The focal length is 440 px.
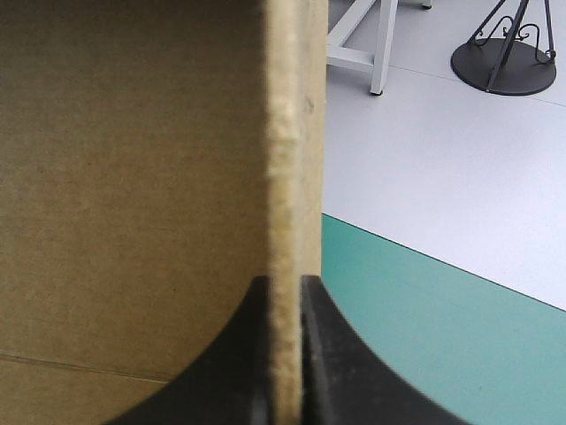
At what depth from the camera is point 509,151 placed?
6.211ft

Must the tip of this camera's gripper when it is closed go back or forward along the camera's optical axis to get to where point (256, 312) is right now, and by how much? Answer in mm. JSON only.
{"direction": "back", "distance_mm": 27}

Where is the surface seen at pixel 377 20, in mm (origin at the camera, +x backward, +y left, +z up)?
(-2572, -556, 1000)

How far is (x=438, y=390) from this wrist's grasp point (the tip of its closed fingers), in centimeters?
44.1

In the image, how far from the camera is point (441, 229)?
5.426 ft

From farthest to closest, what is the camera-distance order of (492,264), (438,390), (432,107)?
(432,107) > (492,264) > (438,390)

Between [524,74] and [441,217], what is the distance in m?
1.053

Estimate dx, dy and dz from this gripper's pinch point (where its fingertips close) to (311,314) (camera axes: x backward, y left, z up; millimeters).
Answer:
(27, -5, 5)

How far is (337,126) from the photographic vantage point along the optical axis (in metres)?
2.095

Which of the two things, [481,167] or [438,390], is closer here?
[438,390]

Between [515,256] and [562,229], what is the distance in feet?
0.742

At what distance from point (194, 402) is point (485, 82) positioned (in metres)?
2.430

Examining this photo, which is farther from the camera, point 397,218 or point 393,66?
point 393,66

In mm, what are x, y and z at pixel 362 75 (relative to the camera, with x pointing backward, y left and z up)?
(-2340, -427, 620)

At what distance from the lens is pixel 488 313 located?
539mm

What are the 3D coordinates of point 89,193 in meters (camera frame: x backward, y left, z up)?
(-0.176, 0.077, -0.001)

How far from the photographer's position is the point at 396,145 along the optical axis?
197.6cm

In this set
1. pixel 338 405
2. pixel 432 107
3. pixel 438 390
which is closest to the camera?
pixel 338 405

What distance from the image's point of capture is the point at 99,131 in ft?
0.566

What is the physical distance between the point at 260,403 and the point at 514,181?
6.431ft

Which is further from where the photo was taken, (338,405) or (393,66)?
(393,66)

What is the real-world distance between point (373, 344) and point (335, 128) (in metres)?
1.640

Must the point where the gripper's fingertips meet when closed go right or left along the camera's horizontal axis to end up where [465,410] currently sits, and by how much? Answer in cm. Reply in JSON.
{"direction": "right", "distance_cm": 19.4}

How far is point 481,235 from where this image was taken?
1.623 m

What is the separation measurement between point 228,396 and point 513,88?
243.6 centimetres

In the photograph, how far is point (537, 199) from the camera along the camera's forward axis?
5.615 feet

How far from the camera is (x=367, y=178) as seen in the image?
6.103 ft
